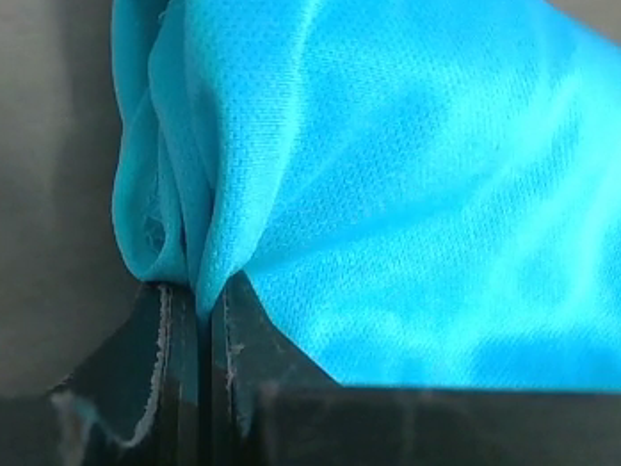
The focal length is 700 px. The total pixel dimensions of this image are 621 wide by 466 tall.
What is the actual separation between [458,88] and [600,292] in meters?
0.08

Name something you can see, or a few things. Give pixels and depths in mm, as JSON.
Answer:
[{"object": "cloth", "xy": [201, 297], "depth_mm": 114}]

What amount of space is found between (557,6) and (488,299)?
0.14 metres

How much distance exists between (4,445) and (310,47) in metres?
0.12

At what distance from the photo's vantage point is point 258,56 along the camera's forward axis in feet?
0.42

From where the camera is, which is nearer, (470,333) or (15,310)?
(15,310)

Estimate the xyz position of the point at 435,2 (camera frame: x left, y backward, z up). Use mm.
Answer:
(-29, -165, 54)

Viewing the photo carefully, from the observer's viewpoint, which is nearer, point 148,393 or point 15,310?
point 148,393

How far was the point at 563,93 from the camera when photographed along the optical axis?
0.619 ft

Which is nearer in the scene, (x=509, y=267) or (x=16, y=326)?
(x=16, y=326)

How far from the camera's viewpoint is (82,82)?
0.524 ft

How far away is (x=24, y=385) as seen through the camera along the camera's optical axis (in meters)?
0.15

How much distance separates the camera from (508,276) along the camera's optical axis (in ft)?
0.63

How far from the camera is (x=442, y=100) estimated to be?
16.3 centimetres

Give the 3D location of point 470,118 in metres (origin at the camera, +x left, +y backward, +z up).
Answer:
(-0.037, -0.169, 0.027)

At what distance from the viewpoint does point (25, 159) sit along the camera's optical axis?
0.15 metres

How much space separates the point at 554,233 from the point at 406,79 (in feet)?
0.23

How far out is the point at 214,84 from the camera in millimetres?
124
